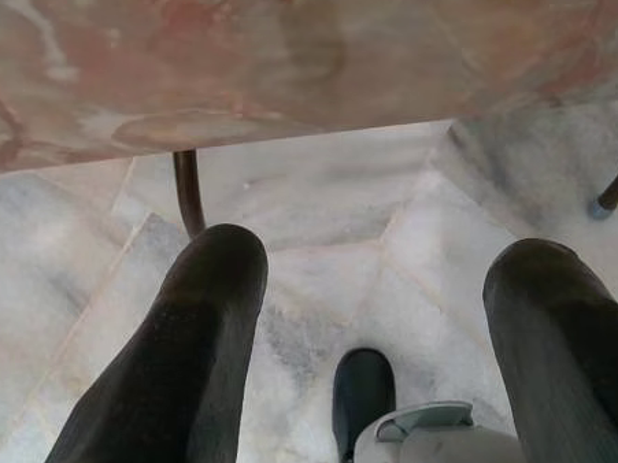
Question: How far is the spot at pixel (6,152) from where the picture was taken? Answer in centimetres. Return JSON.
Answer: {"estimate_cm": 35.6}

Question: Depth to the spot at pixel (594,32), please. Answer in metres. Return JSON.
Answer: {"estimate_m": 0.284}

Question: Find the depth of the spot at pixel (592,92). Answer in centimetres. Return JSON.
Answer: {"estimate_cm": 37.4}

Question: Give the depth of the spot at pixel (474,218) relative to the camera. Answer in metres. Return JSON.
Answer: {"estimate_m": 0.667}

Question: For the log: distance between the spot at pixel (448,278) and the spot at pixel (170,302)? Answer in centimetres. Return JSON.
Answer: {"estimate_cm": 61.3}

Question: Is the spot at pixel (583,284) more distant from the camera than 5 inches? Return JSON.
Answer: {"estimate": false}

